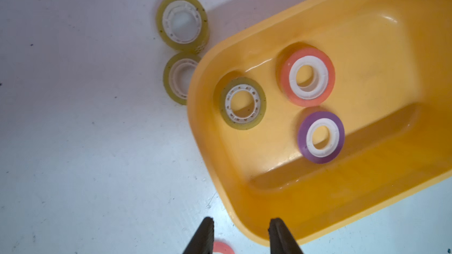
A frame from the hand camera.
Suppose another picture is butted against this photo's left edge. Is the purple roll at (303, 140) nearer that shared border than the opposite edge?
No
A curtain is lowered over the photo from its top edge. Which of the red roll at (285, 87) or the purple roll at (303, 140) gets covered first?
The red roll
